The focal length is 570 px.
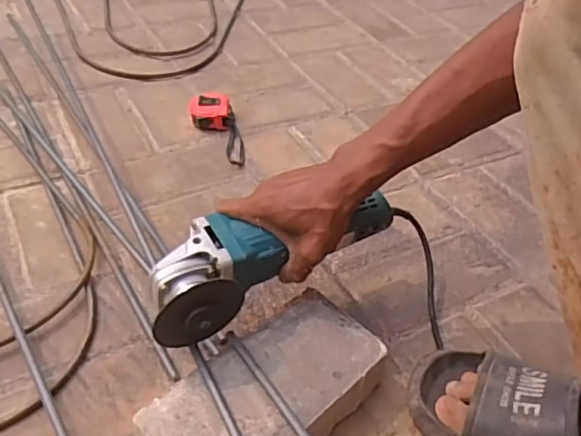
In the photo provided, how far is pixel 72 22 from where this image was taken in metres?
1.130

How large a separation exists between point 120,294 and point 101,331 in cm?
5.2

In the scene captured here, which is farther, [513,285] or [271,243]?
[513,285]

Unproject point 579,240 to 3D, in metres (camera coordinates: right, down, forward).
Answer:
(0.174, 0.014, 0.335)

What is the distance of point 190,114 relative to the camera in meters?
0.875

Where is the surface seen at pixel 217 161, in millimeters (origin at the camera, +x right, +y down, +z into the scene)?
(-101, -79, 819)

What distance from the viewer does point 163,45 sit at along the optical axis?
1076mm

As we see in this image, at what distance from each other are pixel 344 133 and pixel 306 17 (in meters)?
0.466

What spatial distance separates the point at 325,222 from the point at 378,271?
200 millimetres

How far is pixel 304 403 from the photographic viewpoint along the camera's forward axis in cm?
47.2

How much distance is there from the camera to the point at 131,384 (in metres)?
0.542

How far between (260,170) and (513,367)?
1.442 ft

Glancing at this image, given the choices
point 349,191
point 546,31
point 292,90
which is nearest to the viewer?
point 546,31

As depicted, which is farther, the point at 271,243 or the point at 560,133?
the point at 271,243

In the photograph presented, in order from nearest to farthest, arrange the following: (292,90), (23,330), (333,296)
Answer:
(23,330)
(333,296)
(292,90)

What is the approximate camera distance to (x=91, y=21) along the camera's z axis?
113.9cm

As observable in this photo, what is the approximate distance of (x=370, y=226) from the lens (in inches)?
22.29

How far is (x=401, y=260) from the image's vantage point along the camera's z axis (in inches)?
27.00

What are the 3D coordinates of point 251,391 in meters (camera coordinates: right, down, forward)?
(-0.032, 0.144, 0.477)

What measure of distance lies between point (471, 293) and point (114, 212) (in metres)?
0.445

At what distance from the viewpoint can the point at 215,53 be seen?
1069 millimetres

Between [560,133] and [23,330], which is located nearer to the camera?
[560,133]

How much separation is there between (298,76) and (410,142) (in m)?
0.593
